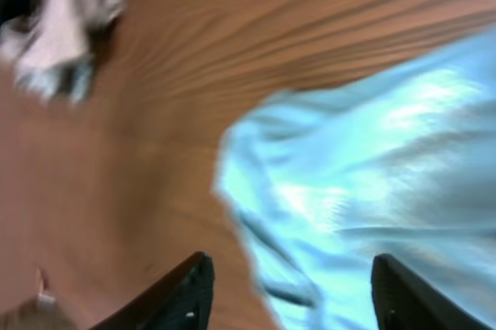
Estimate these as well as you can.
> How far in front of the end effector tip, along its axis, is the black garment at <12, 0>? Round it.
Approx. 27cm.
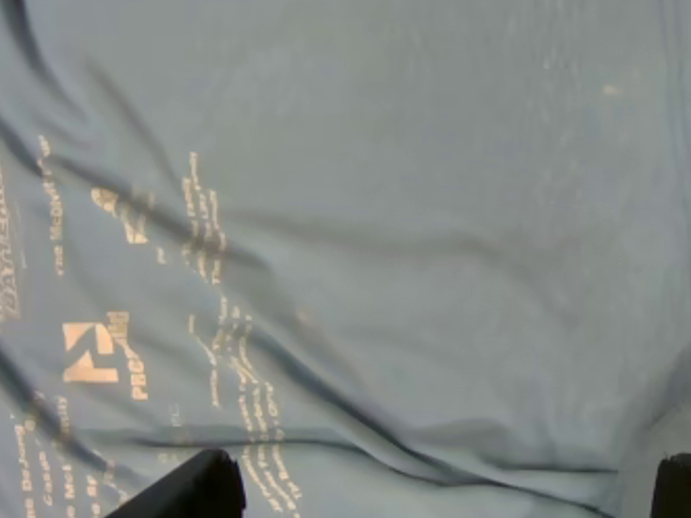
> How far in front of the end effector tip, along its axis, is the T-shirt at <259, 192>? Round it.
Approx. 26cm.
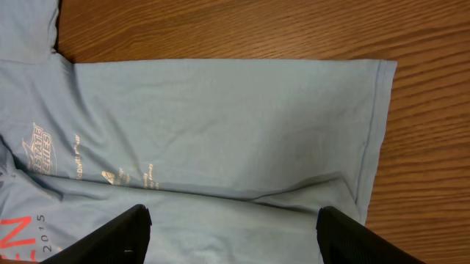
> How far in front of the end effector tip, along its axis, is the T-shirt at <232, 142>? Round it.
Approx. 18cm.
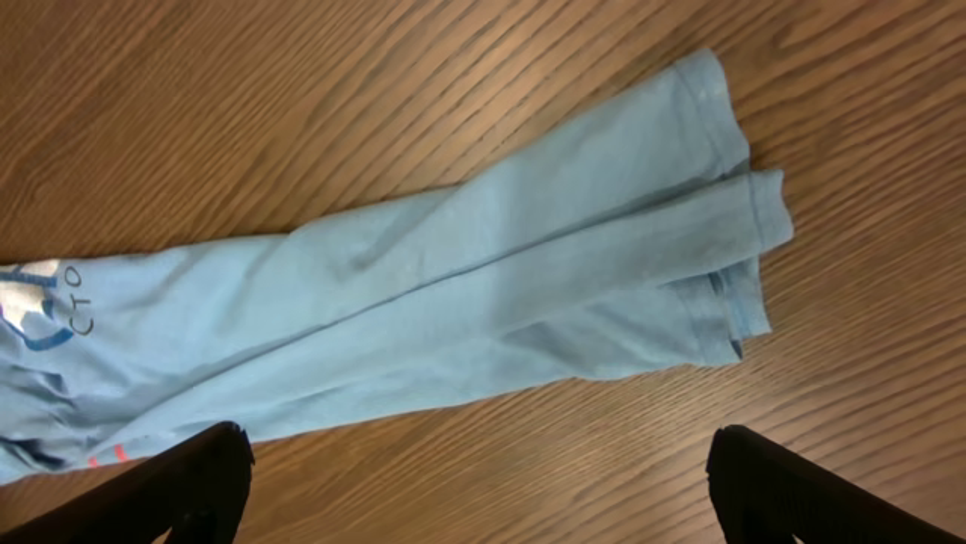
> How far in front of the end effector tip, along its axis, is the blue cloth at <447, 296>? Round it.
Approx. 19cm.
